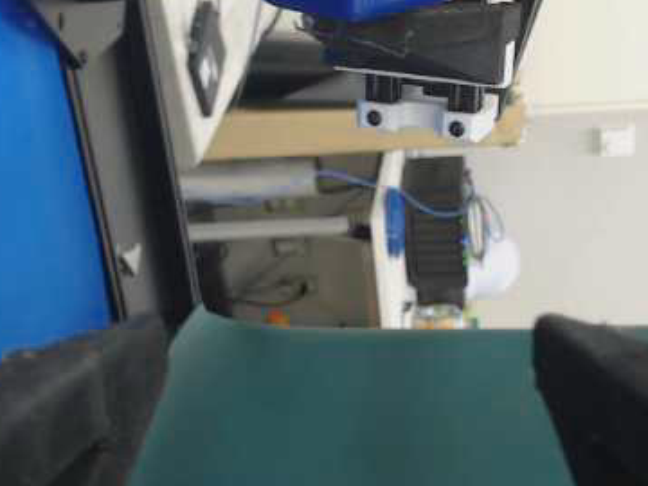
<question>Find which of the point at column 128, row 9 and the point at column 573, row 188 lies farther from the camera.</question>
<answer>The point at column 573, row 188.</answer>
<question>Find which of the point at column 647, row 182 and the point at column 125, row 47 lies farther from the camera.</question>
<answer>The point at column 647, row 182.</answer>
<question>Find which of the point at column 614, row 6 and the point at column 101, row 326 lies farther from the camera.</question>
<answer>The point at column 614, row 6.</answer>
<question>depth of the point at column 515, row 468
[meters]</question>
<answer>0.799 m.</answer>
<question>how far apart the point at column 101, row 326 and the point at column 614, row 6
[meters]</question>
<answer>2.585 m.</answer>
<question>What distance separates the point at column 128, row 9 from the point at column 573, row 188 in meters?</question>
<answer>2.558 m.</answer>
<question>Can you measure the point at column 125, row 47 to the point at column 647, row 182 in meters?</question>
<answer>2.599 m.</answer>
